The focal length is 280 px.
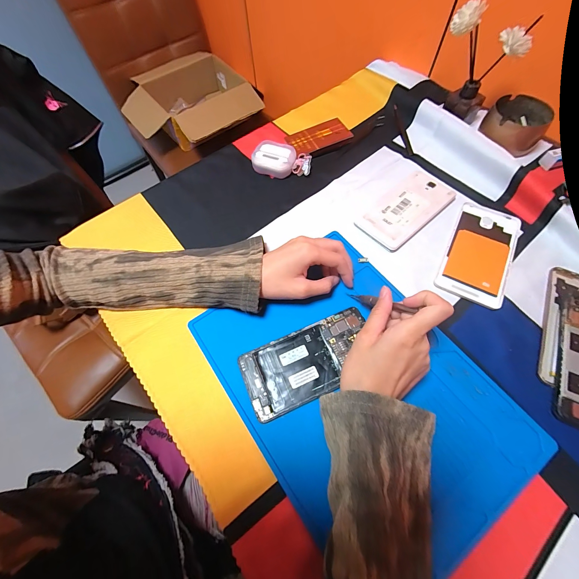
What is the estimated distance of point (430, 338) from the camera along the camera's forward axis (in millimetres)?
306

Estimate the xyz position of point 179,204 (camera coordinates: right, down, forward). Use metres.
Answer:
(-0.165, -0.127, 0.414)

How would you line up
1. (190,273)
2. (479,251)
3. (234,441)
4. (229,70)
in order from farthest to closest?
(229,70)
(479,251)
(190,273)
(234,441)

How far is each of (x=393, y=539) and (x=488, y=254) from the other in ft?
1.08

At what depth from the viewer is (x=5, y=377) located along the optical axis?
3.905 feet

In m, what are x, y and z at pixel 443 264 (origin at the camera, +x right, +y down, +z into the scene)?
(0.197, -0.031, 0.353)

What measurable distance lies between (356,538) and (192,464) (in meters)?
0.16

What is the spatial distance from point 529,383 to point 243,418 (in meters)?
0.29

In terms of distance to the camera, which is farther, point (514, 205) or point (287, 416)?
point (514, 205)

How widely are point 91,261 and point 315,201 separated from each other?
11.66 inches

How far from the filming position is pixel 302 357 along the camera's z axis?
0.30 metres

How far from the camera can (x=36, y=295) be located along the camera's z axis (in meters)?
0.29

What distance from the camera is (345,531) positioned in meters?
0.20

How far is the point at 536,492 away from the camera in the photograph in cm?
24.5

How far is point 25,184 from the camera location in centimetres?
47.2

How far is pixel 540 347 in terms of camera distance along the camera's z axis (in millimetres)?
303

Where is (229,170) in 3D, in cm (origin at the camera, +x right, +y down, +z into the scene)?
(-9.7, -19.3, 45.1)

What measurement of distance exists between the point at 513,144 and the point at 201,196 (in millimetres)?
490

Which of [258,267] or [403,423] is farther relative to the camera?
[258,267]

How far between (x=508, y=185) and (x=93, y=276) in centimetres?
55.1

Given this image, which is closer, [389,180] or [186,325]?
[186,325]

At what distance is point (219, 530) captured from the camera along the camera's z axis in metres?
0.40

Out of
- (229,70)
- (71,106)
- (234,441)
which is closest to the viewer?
(234,441)
